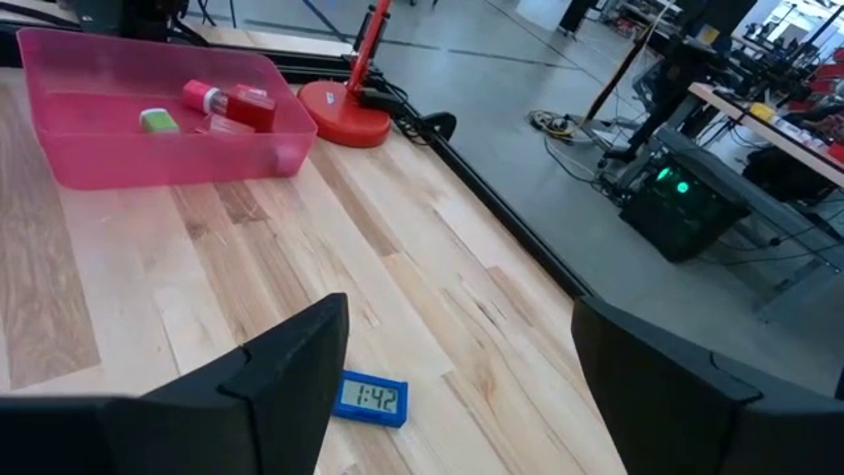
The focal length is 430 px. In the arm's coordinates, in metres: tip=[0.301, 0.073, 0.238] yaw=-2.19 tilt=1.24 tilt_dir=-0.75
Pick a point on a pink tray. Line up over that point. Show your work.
Pink tray: pixel (92, 144)
Going straight down, the gripper lands: below the picture
Offset right in the picture ≈ -0.249 m
Offset up in the picture ≈ 0.265 m
Picture right, in the arm's axes = (cos(yaw), sin(yaw)) = (cos(-2.19), sin(-2.19)) = (-0.580, -0.814)
Picture up, in the arm's axes = (-sin(yaw), cos(yaw)) = (0.814, -0.580)
Move = offset right × picture right + offset up × picture up = -0.249 × (-0.580, -0.814) + 0.265 × (0.814, -0.580) = (0.360, 0.049) m
Target = tip + move = (0.301, 0.073) + (0.360, 0.049) = (0.661, 0.122) m
Distance to move = √(0.360² + 0.049²) = 0.363 m
Lined up already (within 0.02 m)? 0.363 ≥ 0.02, so no
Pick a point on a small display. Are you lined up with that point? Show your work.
Small display: pixel (371, 397)
Going straight down, the gripper lands: below the picture
Offset right in the picture ≈ 0.032 m
Offset up in the picture ≈ 0.106 m
Picture right, in the arm's axes = (cos(yaw), sin(yaw)) = (cos(-2.19), sin(-2.19)) = (-0.580, -0.814)
Picture up, in the arm's axes = (-sin(yaw), cos(yaw)) = (0.814, -0.580)
Move = offset right × picture right + offset up × picture up = 0.032 × (-0.580, -0.814) + 0.106 × (0.814, -0.580) = (0.068, -0.088) m
Target = tip + move = (0.301, 0.073) + (0.068, -0.088) = (0.369, -0.015) m
Distance to move = √(0.068² + (-0.088)²) = 0.111 m
Lined up (within 0.02 m)? 0.111 ≥ 0.02, so no
